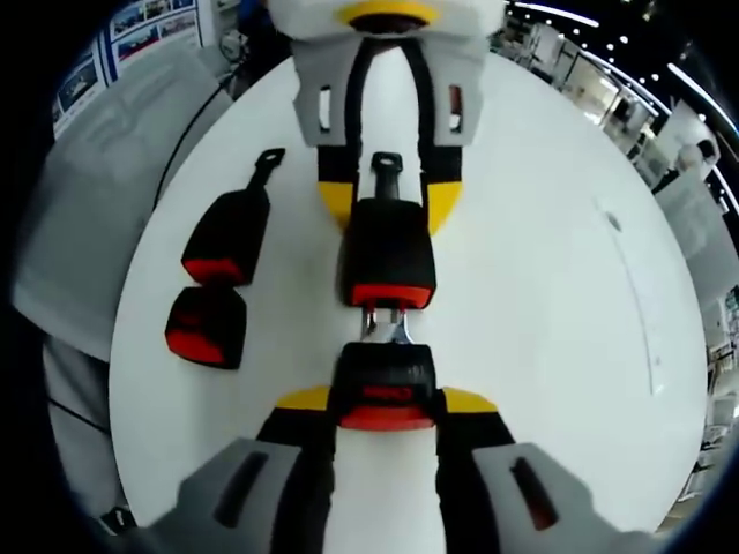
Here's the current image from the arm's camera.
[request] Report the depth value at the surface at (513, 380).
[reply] 138 mm.
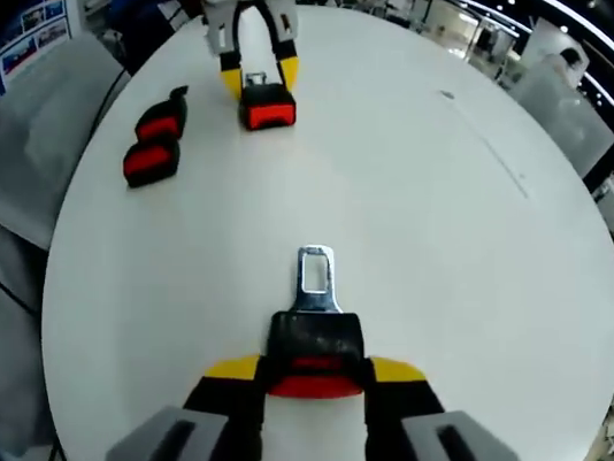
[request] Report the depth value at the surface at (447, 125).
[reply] 289 mm.
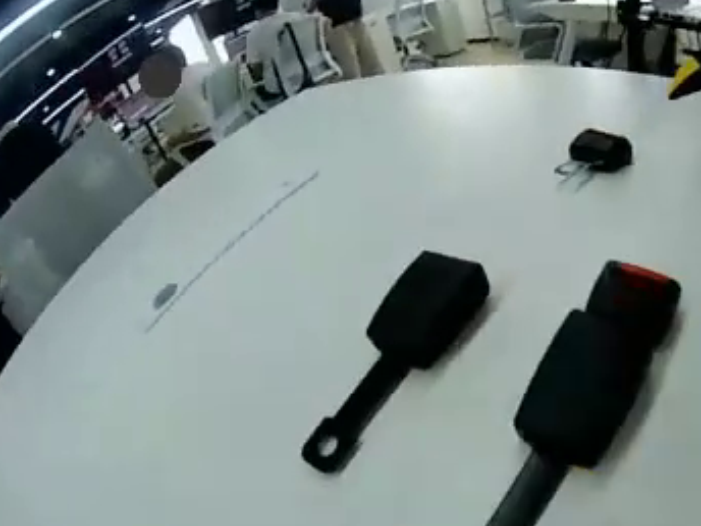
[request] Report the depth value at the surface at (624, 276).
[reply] 213 mm.
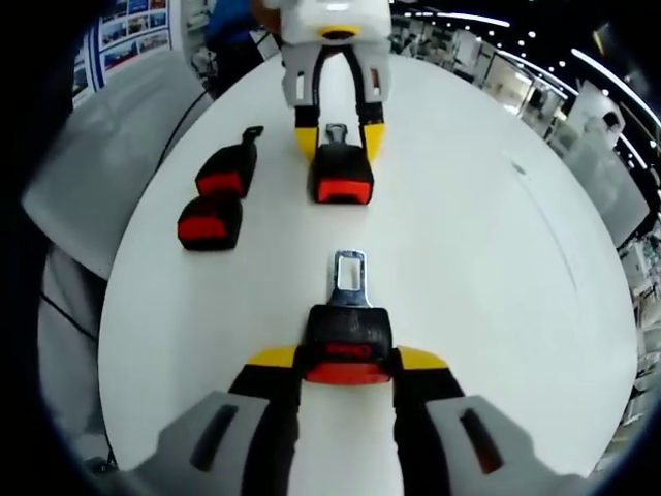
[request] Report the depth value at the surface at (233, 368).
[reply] 117 mm.
